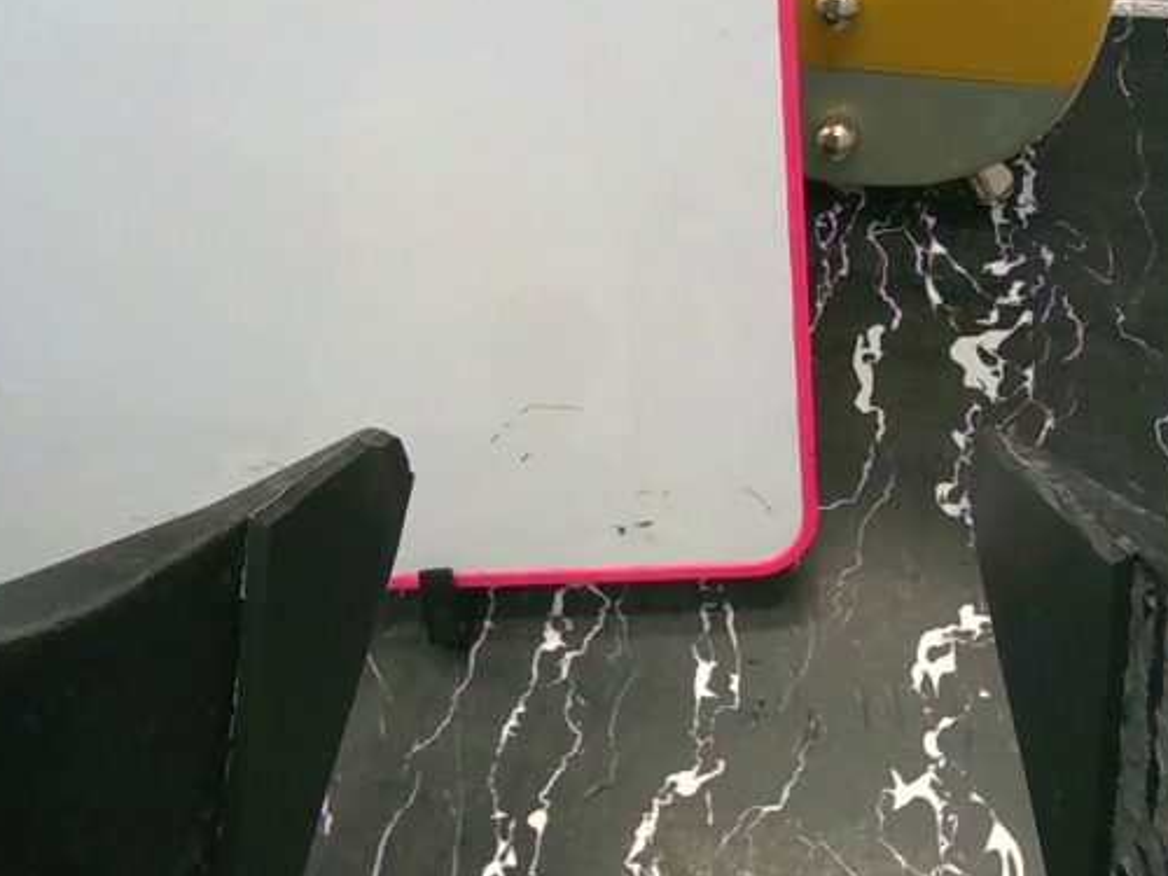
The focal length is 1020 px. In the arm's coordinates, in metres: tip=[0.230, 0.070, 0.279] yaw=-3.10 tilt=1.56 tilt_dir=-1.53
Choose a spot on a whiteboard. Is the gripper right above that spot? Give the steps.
Whiteboard: pixel (269, 75)
Going straight down, the gripper lands at: (782, 863)
Gap right in the picture ≈ -0.161 m
Gap up in the picture ≈ 0.218 m
Picture right, in the arm's axes = (cos(yaw), sin(yaw)) = (cos(-3.10), sin(-3.10)) = (-0.999, -0.042)
Picture up, in the arm's axes = (-sin(yaw), cos(yaw)) = (0.042, -0.999)
Move = gap right × picture right + gap up × picture up = -0.161 × (-0.999, -0.042) + 0.218 × (0.042, -0.999) = (0.170, -0.211) m
Target = tip + move = (0.230, 0.070) + (0.170, -0.211) = (0.400, -0.141) m
Length of the move = √(0.170² + (-0.211)²) = 0.271 m
Lined up (within 0.02 m)? 0.271 ≥ 0.02, so no
